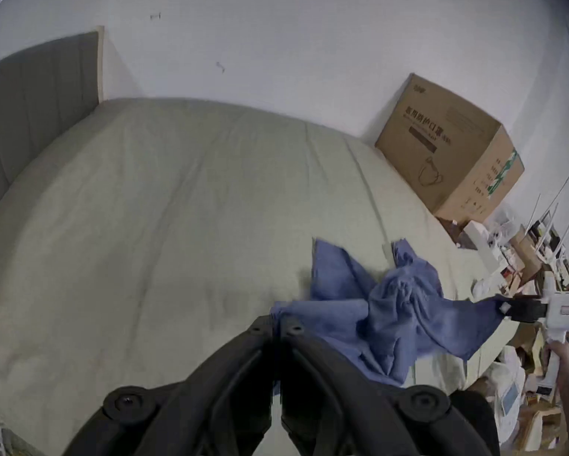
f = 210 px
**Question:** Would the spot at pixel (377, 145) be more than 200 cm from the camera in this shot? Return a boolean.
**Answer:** False

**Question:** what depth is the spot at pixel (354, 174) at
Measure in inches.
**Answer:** 28.0 in.

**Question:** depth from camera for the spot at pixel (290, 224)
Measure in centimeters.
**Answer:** 43.7 cm.

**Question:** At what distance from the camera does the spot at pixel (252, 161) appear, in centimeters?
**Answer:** 55.0 cm.

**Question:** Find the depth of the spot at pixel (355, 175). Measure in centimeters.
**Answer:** 70.3 cm.

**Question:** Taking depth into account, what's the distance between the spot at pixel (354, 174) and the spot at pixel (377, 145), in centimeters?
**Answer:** 60.0 cm.

